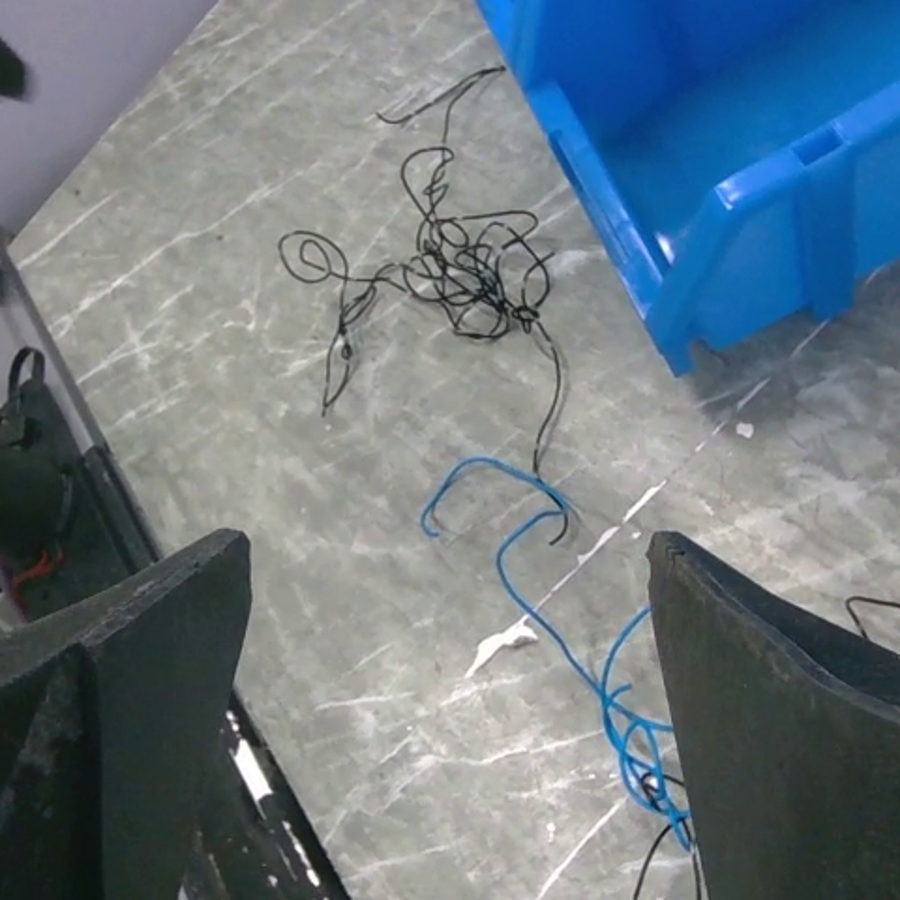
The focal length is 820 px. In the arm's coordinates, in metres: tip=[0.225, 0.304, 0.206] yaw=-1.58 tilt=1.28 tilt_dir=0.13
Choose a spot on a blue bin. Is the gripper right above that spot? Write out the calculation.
Blue bin: at (895, 102)
Where the gripper would land: (686, 665)
Error right in the image ~ 0.098 m
Error up in the image ~ 0.134 m
Image right, in the arm's axes = (cos(yaw), sin(yaw)) = (cos(-1.58), sin(-1.58)) = (-0.009, -1.000)
Image up, in the arm's axes = (-sin(yaw), cos(yaw)) = (1.000, -0.009)
Move = error right * image right + error up * image up = 0.098 * (-0.009, -1.000) + 0.134 * (1.000, -0.009) = (0.133, -0.099) m
Goal = tip + move = (0.225, 0.304) + (0.133, -0.099) = (0.358, 0.205) m
Distance to move = sqrt(0.133**2 + (-0.099)**2) = 0.166 m
Lined up (within 0.02 m)? 0.166 >= 0.02, so no
